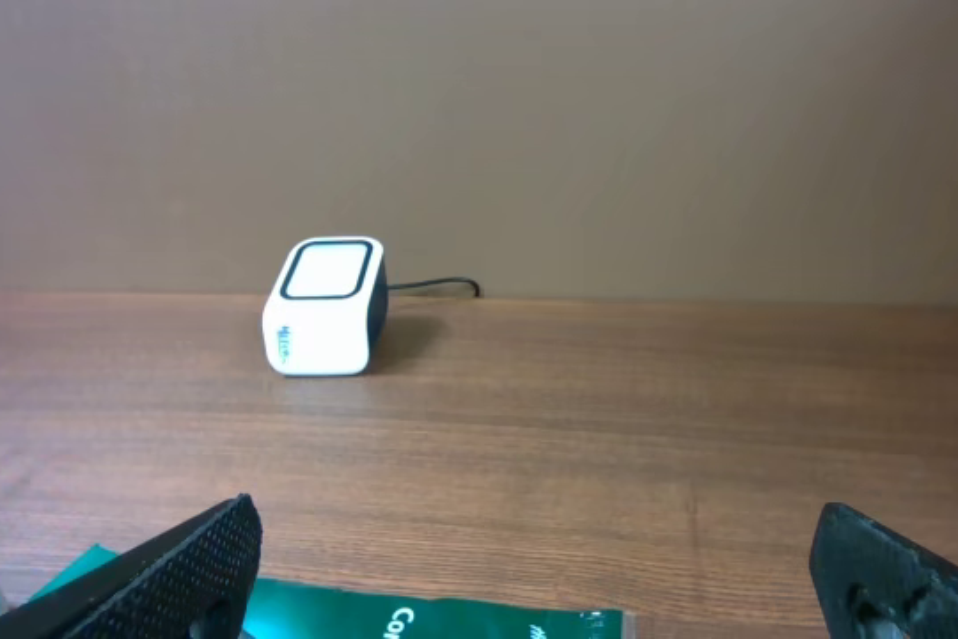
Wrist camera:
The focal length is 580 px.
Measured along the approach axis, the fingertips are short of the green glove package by 122mm.
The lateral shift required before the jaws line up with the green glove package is 118mm left.
